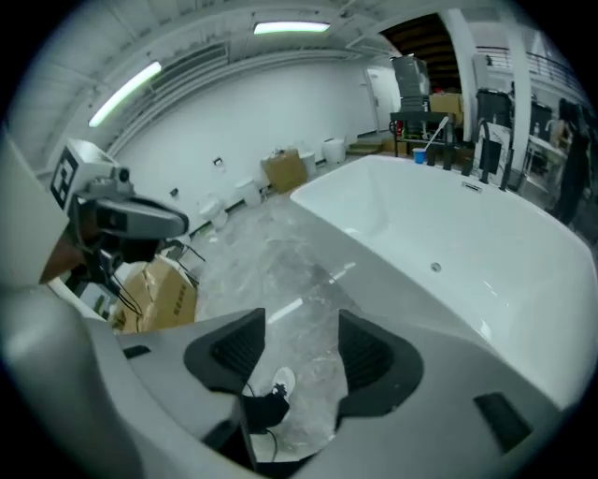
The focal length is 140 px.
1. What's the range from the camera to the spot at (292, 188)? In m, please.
2.51
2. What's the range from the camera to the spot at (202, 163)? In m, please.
2.22
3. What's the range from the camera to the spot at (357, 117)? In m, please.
2.92
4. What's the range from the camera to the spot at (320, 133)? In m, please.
2.85
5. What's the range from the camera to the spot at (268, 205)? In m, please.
2.31
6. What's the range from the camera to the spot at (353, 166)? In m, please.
0.88
